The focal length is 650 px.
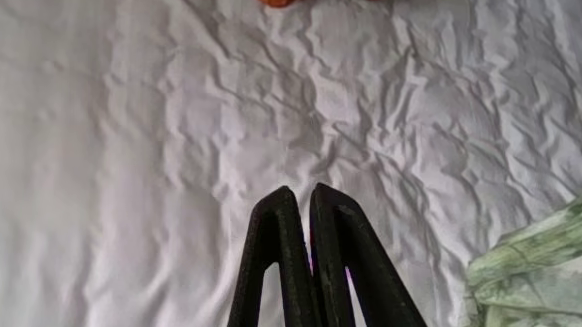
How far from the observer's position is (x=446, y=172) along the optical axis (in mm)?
795

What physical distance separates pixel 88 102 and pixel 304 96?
25.8 cm

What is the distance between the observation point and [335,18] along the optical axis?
900 millimetres

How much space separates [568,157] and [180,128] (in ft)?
1.629

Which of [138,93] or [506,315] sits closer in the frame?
[506,315]

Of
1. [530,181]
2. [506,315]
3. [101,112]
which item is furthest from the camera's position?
[530,181]

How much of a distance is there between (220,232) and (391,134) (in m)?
0.265

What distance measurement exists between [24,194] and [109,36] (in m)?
0.237

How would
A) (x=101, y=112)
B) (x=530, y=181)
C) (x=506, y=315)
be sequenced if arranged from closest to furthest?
(x=506, y=315) → (x=101, y=112) → (x=530, y=181)

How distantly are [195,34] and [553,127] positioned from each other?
480mm

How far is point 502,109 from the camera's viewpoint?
0.879m

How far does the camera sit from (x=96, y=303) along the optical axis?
58.3 centimetres

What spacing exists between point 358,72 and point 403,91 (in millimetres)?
63

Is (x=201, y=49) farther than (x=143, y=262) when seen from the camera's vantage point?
Yes

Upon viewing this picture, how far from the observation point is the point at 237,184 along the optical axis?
70.4 centimetres

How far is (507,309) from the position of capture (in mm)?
565

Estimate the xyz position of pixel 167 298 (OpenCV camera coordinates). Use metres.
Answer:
(-0.121, 0.131, 0.607)

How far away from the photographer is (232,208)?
2.252 feet

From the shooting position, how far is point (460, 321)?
0.681m

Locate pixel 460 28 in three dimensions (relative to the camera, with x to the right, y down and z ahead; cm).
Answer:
(23.5, -18.7, 95.4)

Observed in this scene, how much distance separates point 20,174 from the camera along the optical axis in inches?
25.04

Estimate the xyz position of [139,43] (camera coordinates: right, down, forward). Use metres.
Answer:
(-0.183, -0.141, 0.778)

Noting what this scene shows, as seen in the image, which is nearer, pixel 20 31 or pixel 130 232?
pixel 130 232
